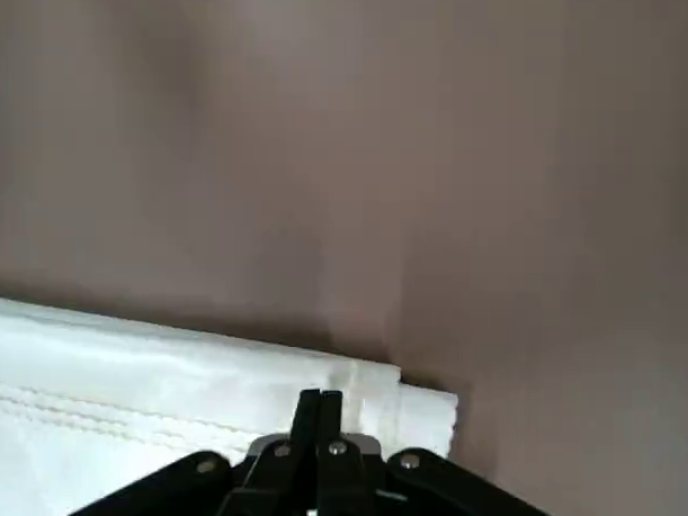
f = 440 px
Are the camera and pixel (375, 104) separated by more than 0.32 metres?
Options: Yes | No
No
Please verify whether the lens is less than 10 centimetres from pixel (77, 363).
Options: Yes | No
No
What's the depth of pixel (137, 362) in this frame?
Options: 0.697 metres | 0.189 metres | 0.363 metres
0.189 metres
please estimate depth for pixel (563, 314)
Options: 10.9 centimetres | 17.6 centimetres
17.6 centimetres
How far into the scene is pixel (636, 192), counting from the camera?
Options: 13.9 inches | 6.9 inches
6.9 inches
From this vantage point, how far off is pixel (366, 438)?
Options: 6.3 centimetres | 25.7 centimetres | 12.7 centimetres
12.7 centimetres
